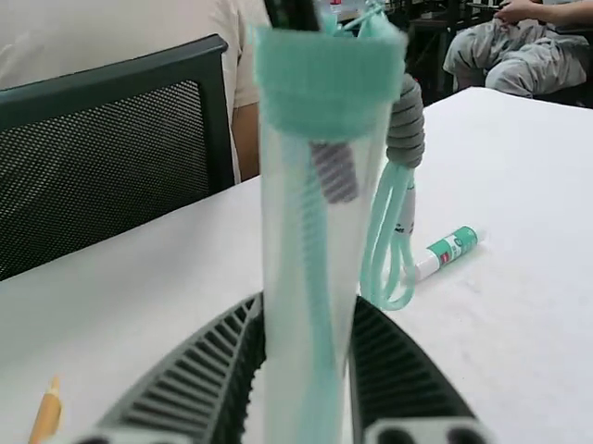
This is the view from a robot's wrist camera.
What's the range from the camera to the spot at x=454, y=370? 25.0 centimeters
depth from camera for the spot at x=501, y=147 48.6 centimeters
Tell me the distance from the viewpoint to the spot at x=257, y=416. 22.8 centimeters
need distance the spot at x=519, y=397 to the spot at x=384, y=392 18.4 centimeters
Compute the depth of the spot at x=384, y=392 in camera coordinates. 9.2 centimeters
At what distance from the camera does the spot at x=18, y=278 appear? 38.6 centimeters
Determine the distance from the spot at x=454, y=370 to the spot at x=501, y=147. 32.7 centimeters
